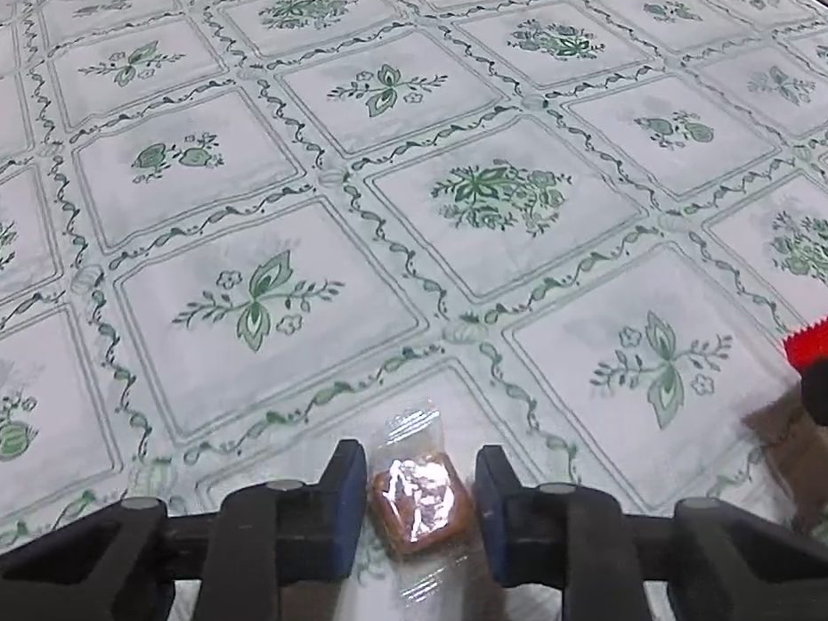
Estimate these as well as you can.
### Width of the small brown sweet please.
1 inch

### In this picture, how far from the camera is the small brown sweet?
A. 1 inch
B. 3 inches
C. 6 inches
C

